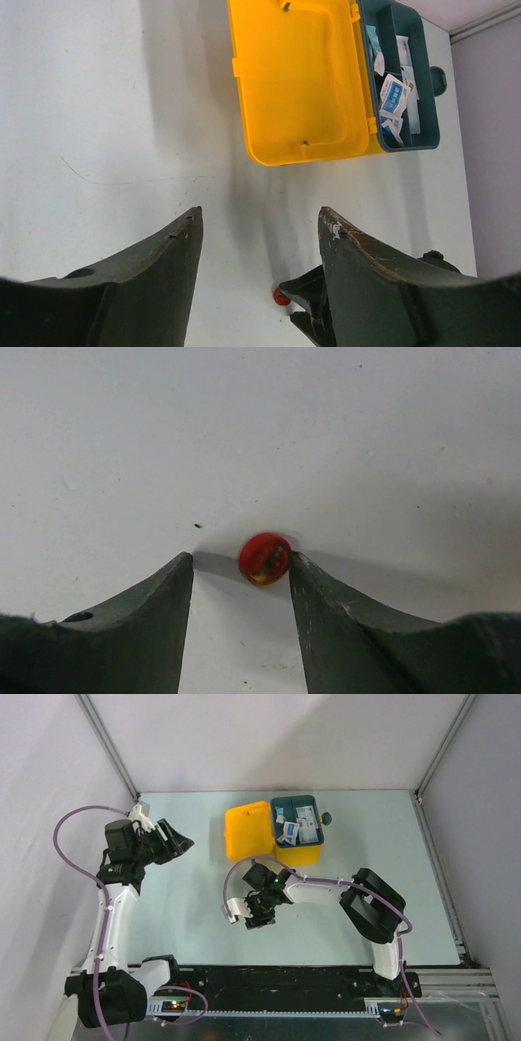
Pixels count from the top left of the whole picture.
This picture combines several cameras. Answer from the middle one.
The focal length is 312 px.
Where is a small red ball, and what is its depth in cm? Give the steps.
Pixel: (264, 558)
Edges: (245, 578), (284, 539)
Size in pixels = sqrt((284 - 245)^2 + (578 - 539)^2) = 55 px
True size ≈ 2.7 cm
Distance = focal length * true size / size in pixels = 312 * 2.7 / 55 = 15.3 cm
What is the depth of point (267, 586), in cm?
15.9
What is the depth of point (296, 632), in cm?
16.9
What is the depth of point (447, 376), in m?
0.134
